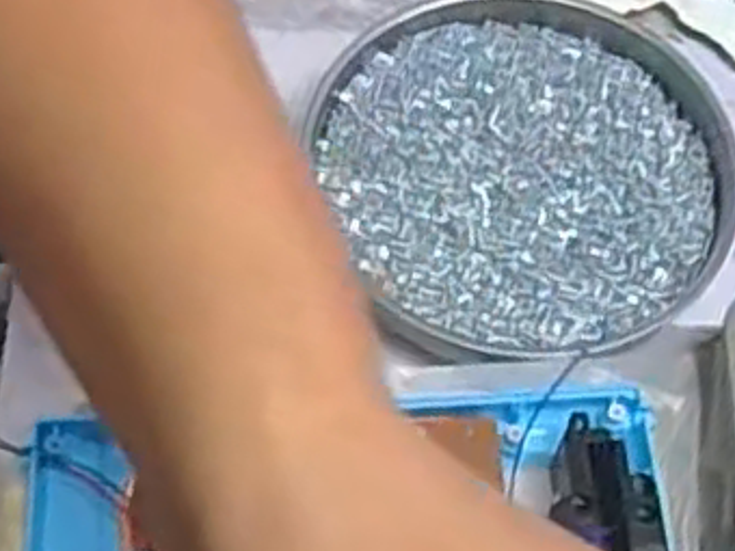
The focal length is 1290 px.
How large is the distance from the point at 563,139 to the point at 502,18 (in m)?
0.051

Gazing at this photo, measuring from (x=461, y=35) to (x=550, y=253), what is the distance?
0.284 ft

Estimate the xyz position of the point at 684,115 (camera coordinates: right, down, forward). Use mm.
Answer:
(107, -54, 430)

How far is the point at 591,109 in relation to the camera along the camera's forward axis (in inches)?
16.98

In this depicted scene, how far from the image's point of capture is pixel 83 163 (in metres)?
0.240

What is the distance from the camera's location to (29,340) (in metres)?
0.446

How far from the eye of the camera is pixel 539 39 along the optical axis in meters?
0.444

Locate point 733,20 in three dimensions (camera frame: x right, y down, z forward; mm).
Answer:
(135, -94, 467)

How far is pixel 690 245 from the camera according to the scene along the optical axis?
0.406 metres

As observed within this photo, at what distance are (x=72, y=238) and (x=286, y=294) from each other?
0.156 ft

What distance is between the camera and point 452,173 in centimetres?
42.1

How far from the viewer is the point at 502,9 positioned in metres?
0.446

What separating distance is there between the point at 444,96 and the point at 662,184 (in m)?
0.079

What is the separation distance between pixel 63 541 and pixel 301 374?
155 millimetres

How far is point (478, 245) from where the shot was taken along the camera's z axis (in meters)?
0.408

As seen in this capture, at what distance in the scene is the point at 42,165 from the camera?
247 millimetres

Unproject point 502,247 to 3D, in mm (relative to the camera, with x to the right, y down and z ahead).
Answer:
(43, -9, 408)
